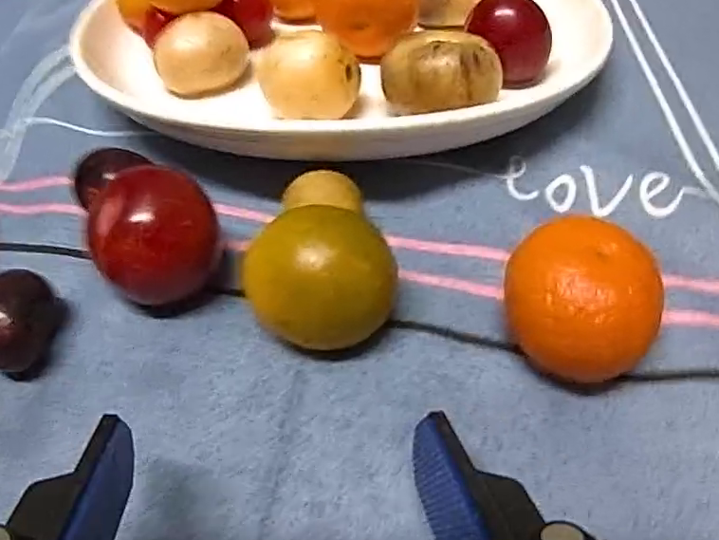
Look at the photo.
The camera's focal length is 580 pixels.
which nearer the red fruit at (151, 235) or the orange: The orange
depth reading for the yellow-green fruit at (318, 276): 6 inches
